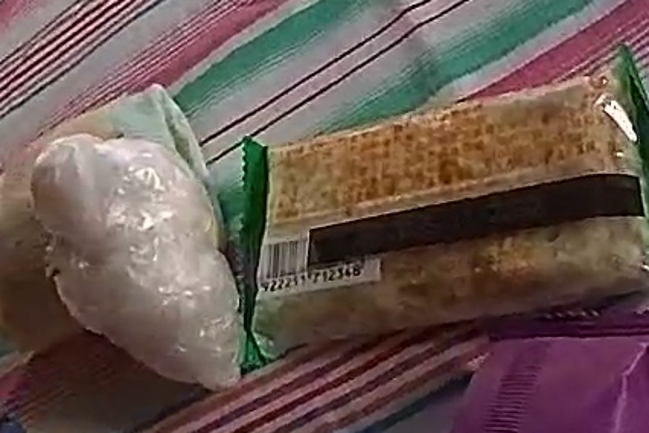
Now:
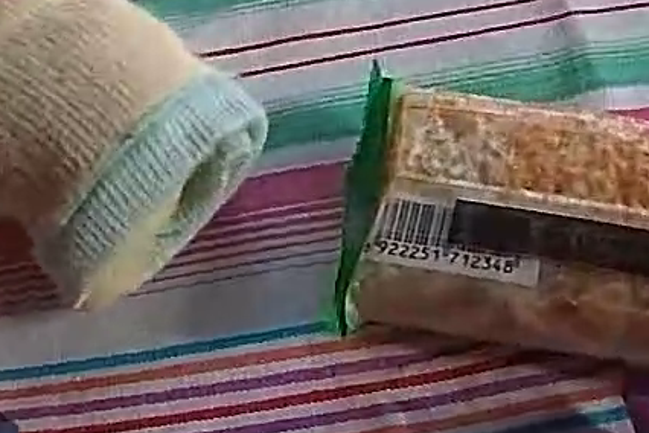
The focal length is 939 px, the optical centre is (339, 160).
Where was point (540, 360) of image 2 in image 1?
[429, 336]
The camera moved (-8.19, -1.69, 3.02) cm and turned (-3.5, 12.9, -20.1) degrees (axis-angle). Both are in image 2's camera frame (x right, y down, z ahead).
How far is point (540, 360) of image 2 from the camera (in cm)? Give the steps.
In image 1: (429, 336)
Lens distortion: small
Without the rotation = (429, 336) rotated by (3.5, -12.9, 20.1) degrees = (165, 263)
Shift in x = 165 - 540 = -375 px
Pixels from centre = 165 - 339 = -174 px
Depth = (focal length · move right - pixels from centre · move ahead) / shift = (939 · (-8.19) - (-174) · 3.02) / (-375) = (-7690.41 - (-525.48)) / (-375) = -7164.93 / (-375) = 19.1 cm
